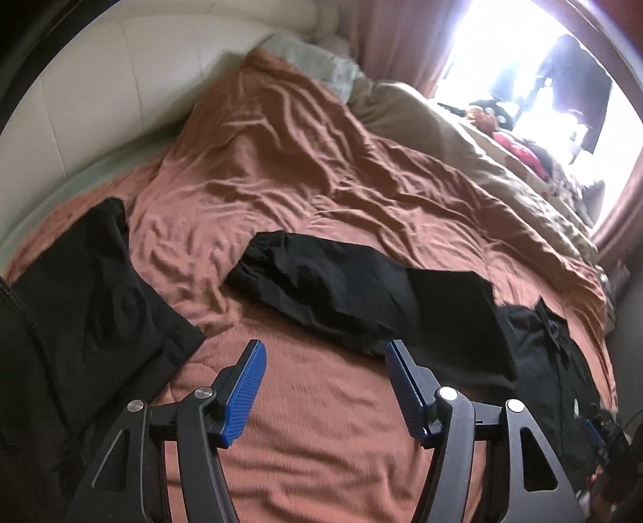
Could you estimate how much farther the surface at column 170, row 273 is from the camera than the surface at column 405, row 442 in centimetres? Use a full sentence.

Depth-wise, the surface at column 170, row 273 exceeds the surface at column 405, row 442 by 5.9 cm.

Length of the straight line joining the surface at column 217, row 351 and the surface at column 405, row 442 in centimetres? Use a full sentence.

From the surface at column 217, row 351 to the surface at column 405, row 442 it is 21.9 cm.

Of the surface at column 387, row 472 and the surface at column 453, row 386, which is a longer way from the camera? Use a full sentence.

In terms of distance to the camera, between the surface at column 387, row 472 and the surface at column 453, row 386 the larger belongs to the surface at column 453, row 386.

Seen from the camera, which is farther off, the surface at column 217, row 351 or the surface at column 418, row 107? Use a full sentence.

Between the surface at column 217, row 351 and the surface at column 418, row 107, the more distant from the lens is the surface at column 418, row 107.

